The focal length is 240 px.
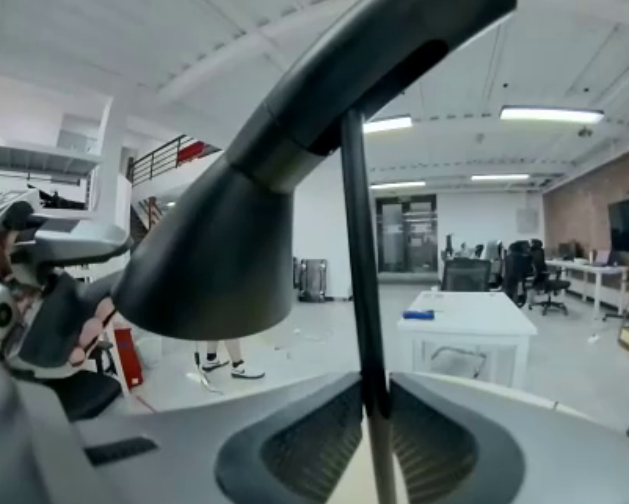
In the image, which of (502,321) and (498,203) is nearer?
(502,321)

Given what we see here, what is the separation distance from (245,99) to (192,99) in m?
0.647

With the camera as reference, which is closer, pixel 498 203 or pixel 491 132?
pixel 491 132

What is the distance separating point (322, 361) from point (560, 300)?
400.5 centimetres

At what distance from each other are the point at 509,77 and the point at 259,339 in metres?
4.178

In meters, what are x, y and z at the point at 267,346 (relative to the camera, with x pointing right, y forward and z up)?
(-0.589, 2.767, -1.106)

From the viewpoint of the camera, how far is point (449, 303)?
3.877ft

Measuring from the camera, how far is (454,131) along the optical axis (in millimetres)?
2667

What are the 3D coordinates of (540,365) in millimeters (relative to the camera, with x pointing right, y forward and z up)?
(1908, 1327, -1021)

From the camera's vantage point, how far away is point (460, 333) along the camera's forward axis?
2.643 ft

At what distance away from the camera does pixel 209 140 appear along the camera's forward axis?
10.231 ft

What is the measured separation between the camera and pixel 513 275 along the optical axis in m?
2.105

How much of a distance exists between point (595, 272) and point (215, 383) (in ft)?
15.553

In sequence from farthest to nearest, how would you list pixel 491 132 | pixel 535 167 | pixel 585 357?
pixel 535 167, pixel 491 132, pixel 585 357

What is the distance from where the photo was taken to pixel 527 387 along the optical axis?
113.9 cm

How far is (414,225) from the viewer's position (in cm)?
448.3

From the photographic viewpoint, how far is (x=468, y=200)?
4.020m

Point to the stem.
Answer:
(356,259)
